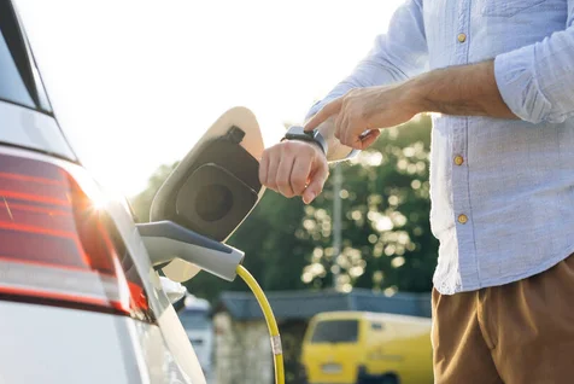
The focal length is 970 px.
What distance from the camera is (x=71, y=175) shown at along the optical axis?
1.19 m

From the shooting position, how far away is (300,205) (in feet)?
142

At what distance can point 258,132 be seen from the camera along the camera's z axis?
1909 millimetres

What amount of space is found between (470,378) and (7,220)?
1.09m

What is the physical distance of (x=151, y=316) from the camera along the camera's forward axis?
4.04ft

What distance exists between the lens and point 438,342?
6.66ft

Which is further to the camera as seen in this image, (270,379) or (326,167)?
(270,379)

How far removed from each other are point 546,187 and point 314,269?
135 ft

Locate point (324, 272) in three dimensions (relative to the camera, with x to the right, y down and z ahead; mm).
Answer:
(1687, 3566, 43105)

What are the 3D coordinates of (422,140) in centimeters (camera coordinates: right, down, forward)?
(590, -223, 4219)

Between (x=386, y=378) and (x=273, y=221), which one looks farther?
(x=273, y=221)

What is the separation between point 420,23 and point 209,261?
3.60ft

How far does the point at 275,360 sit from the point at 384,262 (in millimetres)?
40097

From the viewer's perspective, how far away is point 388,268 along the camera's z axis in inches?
1630

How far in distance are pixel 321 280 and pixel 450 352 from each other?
41.6 meters

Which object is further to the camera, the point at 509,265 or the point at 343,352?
the point at 343,352

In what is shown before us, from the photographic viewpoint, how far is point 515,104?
1698mm

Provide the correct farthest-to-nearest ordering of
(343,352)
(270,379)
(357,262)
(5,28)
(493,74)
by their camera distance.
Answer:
(357,262), (270,379), (343,352), (493,74), (5,28)

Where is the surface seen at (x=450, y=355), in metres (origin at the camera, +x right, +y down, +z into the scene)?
(0.33, 0.33, 1.98)

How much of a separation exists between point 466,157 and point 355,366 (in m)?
21.2

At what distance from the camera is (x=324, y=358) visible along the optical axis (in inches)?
917

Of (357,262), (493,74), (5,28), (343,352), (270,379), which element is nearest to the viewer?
(5,28)

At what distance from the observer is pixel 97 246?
117cm
